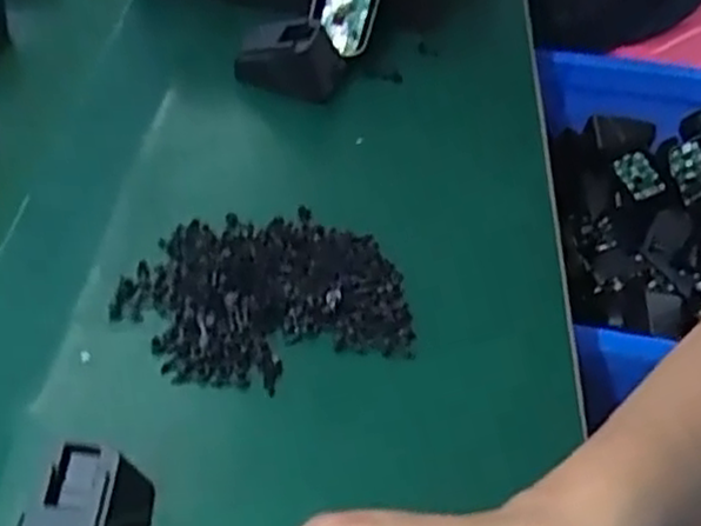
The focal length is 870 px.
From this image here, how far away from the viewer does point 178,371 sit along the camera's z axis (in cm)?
40.6

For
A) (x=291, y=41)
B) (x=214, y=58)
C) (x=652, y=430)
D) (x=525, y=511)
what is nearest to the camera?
(x=525, y=511)

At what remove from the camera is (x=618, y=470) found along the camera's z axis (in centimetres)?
27.6

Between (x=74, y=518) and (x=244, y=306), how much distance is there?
0.458 ft

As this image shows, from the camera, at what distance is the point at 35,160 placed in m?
0.579

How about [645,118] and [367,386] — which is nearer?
[367,386]

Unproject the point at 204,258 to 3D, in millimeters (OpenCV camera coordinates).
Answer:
(-75, -2, 449)

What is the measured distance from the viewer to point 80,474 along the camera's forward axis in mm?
331

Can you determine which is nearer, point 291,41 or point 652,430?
point 652,430

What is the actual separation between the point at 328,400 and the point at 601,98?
0.576m

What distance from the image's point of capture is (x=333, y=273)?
1.492 feet

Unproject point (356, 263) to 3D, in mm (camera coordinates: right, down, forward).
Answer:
(4, 0, 465)

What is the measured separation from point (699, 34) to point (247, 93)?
2.742 ft

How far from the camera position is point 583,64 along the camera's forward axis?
868 millimetres

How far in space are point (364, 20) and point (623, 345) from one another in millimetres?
287

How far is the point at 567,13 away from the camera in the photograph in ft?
3.791

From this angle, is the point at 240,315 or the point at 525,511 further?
the point at 240,315

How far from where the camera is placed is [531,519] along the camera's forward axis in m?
0.253

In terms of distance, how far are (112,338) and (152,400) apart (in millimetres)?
42

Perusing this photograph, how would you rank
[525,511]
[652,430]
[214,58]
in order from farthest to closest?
[214,58] → [652,430] → [525,511]

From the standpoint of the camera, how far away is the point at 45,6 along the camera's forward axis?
0.669 m

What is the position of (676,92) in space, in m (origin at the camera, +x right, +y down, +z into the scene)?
(0.327, -0.170, 0.870)

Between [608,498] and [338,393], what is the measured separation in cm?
17.7
